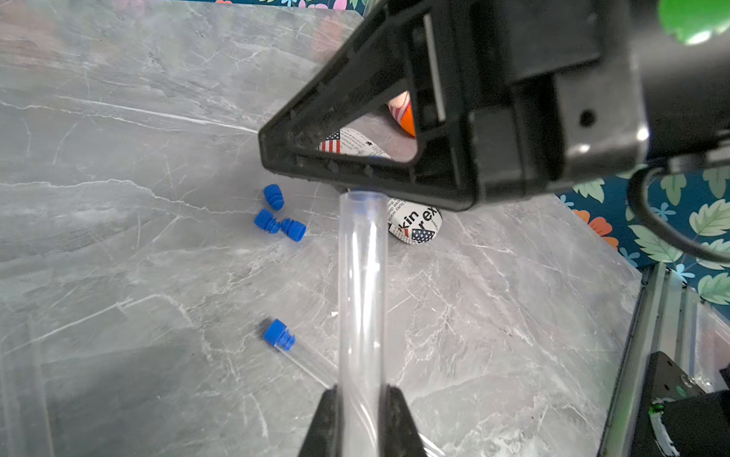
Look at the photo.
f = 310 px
From where this photo was taken, how far away is the printed can at (415, 226)?
[A] 311 millimetres
[B] 188 millimetres
Answer:
[A] 311 millimetres
Which is closest to the camera between the spot at (297, 285) and the spot at (626, 375)?
[A] the spot at (297, 285)
[B] the spot at (626, 375)
Answer:
[A] the spot at (297, 285)
What distance separates the spot at (626, 375) from the printed can at (415, 226)?
[A] 529 millimetres
[B] 282 millimetres
Answer:
[B] 282 millimetres
depth from camera for the spot at (273, 249)
[A] 276 millimetres
[B] 128 millimetres
Answer:
[A] 276 millimetres
I'd like the distance from the camera to the spot at (564, 219).
[A] 483 millimetres
[B] 1841 millimetres
[C] 3594 millimetres
[D] 943 millimetres
Answer:
[A] 483 millimetres
Give the depth of the spot at (125, 433) relative to the camera.
[A] 178 millimetres
[B] 802 millimetres
[C] 485 millimetres
[D] 294 millimetres
Answer:
[A] 178 millimetres
